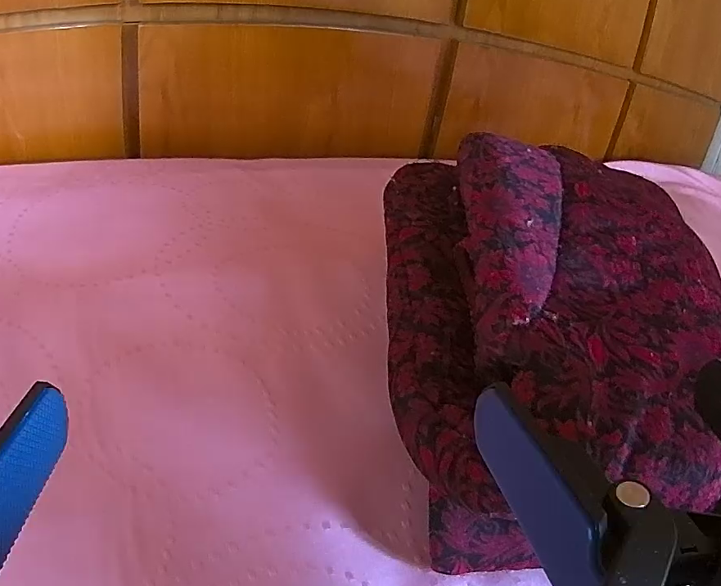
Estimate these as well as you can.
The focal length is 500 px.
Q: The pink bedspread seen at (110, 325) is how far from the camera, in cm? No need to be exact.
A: Approx. 28 cm
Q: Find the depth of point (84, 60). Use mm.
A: Approx. 441 mm
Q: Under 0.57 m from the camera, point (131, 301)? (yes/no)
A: Yes
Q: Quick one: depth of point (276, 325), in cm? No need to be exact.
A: Approx. 31 cm
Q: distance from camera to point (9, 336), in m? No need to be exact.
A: Approx. 0.25 m
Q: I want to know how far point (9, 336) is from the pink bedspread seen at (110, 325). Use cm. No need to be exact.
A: Approx. 7 cm
